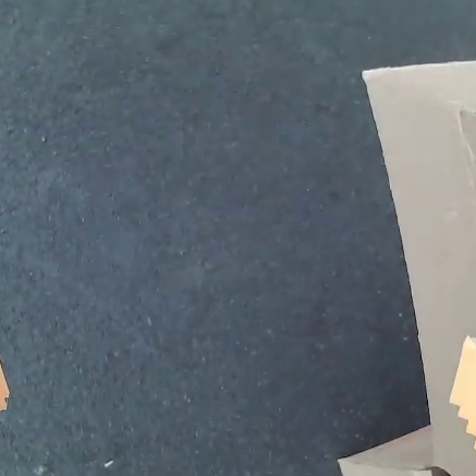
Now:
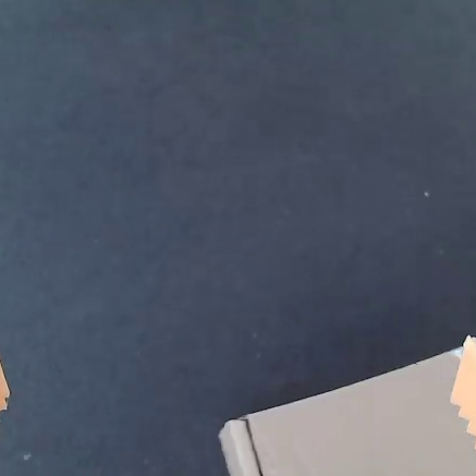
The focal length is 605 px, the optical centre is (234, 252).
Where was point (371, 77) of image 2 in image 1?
[472, 37]
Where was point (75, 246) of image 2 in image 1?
[150, 204]
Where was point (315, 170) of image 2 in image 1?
hidden
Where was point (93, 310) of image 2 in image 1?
[174, 287]
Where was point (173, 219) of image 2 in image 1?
[271, 177]
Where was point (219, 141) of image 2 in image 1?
[320, 87]
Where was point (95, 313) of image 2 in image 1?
[177, 290]
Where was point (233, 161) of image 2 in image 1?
[337, 113]
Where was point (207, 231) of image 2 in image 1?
[312, 194]
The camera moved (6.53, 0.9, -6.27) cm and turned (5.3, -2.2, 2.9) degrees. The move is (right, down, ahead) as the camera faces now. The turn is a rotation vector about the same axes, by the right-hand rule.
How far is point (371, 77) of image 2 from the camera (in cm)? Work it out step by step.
Same point in image 1: (472, 37)
Lens distortion: too large to triangulate
Estimated depth ≈ 41.9 cm
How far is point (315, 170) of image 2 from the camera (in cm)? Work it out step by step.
Same point in image 1: hidden, so can't triangulate
Estimated depth ≈ 38.2 cm
